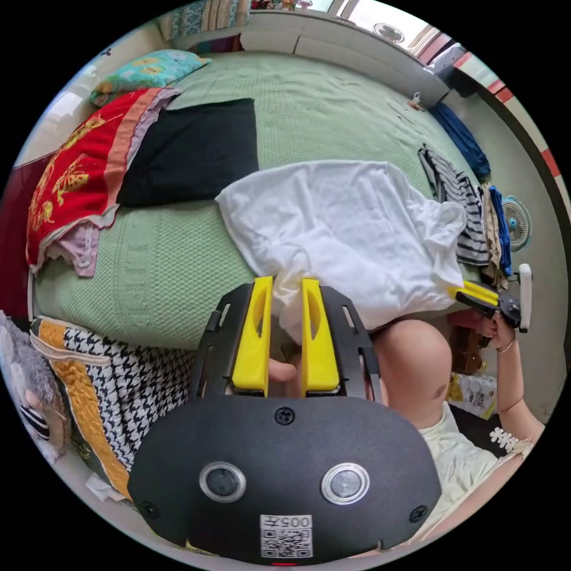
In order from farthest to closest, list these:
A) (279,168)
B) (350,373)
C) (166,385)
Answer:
(166,385) → (279,168) → (350,373)

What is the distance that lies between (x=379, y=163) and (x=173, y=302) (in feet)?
1.535

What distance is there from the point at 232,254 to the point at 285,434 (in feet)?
0.703

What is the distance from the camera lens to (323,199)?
0.825ft

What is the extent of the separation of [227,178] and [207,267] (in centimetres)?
13.4

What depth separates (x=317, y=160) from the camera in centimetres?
24.1

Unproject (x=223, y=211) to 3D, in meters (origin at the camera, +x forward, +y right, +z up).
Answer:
(0.213, -0.090, 0.110)

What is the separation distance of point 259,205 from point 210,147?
0.487 ft

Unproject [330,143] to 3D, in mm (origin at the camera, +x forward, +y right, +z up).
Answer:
(248, 85, 286)

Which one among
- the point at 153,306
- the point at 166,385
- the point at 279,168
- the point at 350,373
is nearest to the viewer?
the point at 350,373

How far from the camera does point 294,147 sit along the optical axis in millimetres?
237

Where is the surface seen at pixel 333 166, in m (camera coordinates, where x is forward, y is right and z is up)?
(0.249, 0.084, 0.220)

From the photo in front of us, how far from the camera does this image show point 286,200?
0.232 metres

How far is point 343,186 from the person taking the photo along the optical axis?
0.256 metres

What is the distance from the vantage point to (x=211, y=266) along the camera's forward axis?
213 millimetres

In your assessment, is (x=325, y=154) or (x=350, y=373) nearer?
(x=350, y=373)

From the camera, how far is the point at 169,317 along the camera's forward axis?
20.0 cm

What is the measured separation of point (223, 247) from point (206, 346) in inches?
6.91

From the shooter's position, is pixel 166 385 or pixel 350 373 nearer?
pixel 350 373

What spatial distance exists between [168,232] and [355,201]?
12.21 inches

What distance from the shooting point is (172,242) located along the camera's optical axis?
0.204 metres

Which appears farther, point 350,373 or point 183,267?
point 183,267

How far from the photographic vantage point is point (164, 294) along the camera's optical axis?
0.643 ft
